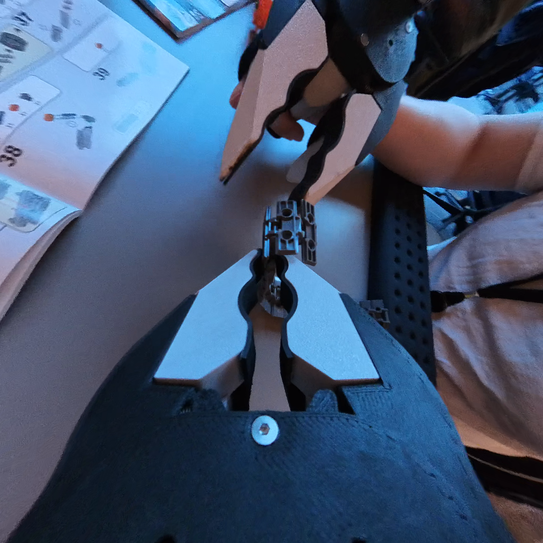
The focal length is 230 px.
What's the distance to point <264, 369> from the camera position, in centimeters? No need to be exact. 18 centimeters
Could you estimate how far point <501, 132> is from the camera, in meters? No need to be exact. 0.29 meters
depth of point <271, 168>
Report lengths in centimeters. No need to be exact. 25 centimeters
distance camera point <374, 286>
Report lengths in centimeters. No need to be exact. 26 centimeters
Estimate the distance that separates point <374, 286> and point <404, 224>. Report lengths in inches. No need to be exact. 4 inches
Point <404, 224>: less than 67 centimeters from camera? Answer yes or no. Yes
